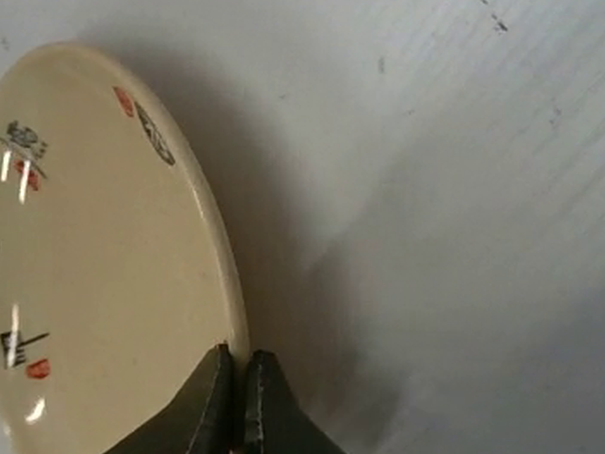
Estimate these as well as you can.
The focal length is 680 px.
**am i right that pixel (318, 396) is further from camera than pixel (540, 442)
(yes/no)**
yes

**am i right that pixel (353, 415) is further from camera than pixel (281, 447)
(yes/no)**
yes

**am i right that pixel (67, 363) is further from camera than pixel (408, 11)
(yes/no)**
yes

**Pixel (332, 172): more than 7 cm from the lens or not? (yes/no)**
yes

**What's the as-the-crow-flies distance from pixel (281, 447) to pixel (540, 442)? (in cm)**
roughly 6.8 cm

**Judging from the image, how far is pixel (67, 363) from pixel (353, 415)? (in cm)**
roughly 10.8 cm

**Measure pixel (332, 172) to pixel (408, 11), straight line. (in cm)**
roughly 3.7 cm

